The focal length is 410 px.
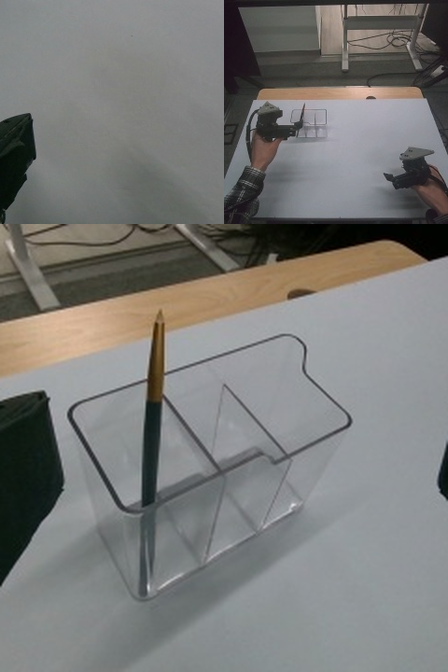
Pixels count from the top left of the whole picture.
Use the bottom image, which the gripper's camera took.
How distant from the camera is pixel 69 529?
245 millimetres

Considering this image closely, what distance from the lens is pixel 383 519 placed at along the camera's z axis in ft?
0.908

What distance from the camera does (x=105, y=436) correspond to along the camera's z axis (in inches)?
7.84

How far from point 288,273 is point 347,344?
16.8 cm

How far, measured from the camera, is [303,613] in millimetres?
231

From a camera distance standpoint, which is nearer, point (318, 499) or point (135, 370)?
point (318, 499)

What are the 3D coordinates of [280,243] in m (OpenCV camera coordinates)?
(0.253, -0.910, 1.794)

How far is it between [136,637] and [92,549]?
57 mm

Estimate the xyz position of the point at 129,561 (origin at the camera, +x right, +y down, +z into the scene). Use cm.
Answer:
(-4.3, 5.2, 18.5)

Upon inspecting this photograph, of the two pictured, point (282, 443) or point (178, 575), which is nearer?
point (178, 575)

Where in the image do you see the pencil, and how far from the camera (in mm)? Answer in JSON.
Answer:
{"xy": [152, 415], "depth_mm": 187}

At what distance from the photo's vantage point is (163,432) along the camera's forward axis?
0.211 meters

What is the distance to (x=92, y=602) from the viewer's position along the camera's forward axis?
22.1cm

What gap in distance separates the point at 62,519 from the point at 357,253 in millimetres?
542

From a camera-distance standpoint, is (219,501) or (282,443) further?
(282,443)

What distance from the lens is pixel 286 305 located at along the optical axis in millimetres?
428

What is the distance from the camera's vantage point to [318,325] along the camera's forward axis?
0.412 meters

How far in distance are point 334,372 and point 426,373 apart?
0.094 meters

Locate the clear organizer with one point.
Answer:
(215, 469)
